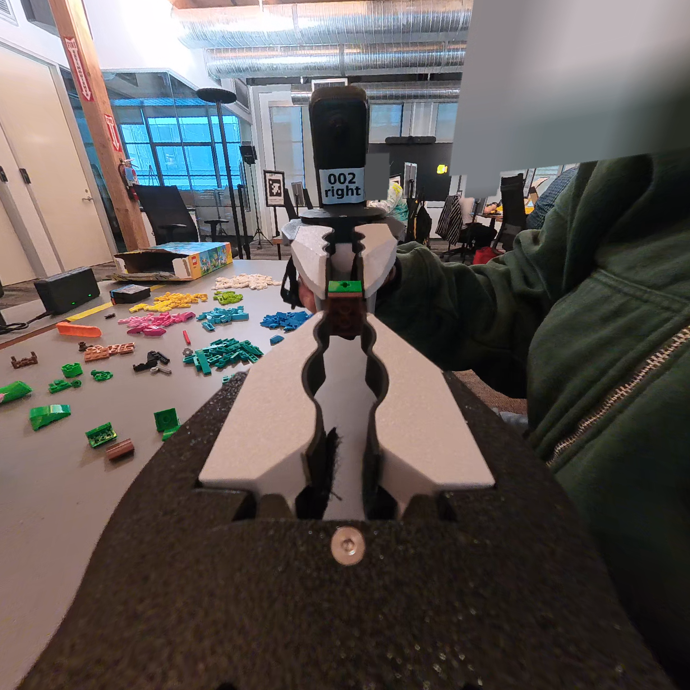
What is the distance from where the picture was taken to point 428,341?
1.054 ft

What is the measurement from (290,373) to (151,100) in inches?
261.92

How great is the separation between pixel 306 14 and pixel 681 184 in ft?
17.352

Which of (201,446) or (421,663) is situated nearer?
(421,663)

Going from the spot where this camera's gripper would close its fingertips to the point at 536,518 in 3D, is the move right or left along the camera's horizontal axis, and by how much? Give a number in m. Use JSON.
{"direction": "right", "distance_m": 0.038}

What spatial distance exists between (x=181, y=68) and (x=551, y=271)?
18.687 feet

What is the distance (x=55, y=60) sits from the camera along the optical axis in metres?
3.547

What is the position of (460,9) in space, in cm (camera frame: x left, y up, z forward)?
(-136.0, 396.0, 341.7)

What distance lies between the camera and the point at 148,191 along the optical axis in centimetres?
235.6

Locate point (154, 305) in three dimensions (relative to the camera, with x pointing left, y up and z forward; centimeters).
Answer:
(34.9, 7.2, 53.0)

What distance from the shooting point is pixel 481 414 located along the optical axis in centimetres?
8.0

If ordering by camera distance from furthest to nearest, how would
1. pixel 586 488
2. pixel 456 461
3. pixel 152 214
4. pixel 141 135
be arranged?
pixel 141 135 > pixel 152 214 > pixel 586 488 > pixel 456 461

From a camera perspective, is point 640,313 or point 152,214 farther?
point 152,214

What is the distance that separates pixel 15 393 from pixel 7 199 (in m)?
4.732

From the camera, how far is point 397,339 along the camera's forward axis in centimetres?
11.2

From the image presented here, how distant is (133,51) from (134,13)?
14.33 inches

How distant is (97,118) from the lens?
279.2 cm

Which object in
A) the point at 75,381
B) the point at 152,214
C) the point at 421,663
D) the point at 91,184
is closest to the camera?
the point at 421,663

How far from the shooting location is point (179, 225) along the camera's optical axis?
2336mm

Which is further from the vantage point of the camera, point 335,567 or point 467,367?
point 467,367

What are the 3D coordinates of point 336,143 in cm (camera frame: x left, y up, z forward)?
(0.7, 15.8, 22.7)

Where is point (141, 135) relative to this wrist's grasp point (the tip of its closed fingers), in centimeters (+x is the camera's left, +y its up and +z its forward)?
(346.9, 354.6, 477.2)

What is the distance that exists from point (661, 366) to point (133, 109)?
7.015 meters

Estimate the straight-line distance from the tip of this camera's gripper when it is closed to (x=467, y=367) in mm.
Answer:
232

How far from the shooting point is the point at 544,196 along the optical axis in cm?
233.8

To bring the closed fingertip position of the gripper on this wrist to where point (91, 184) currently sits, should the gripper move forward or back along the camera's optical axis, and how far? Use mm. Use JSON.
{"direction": "forward", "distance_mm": 3942}

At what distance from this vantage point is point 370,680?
0.122 ft
